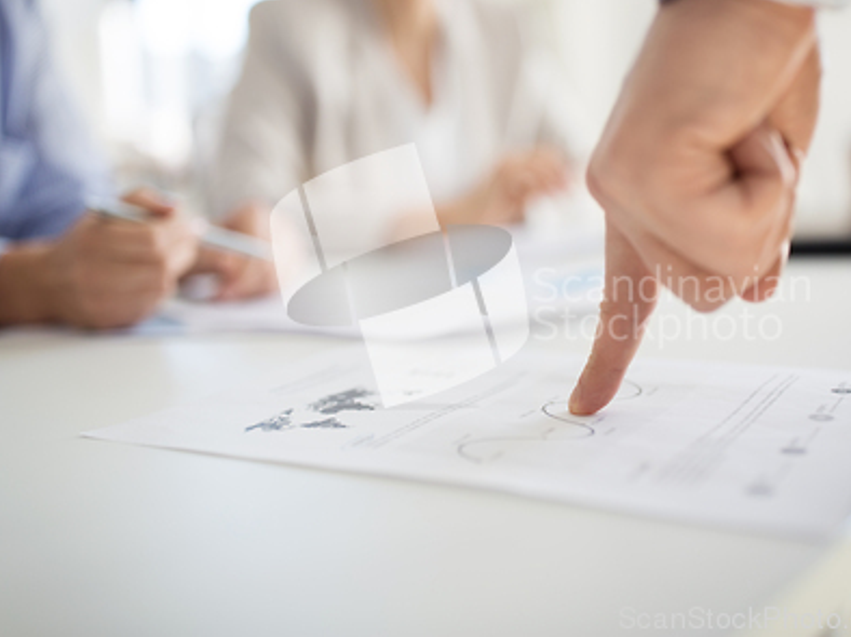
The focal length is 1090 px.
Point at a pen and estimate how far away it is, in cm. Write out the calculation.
Location: (204, 232)
Edge pixels: (87, 204), (271, 253)
Size in the image = sqrt((271 - 87)**2 + (253 - 204)**2) = 190 px
True size ~ 13.8 cm
Distance = focal length * true size / size in the image = 1090 * 13.8 / 190 = 79.2 cm
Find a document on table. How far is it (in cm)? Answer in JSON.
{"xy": [566, 456], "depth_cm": 37.6}
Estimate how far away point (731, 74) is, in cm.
37.1
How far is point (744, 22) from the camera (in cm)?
37.7
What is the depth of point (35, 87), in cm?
98.4
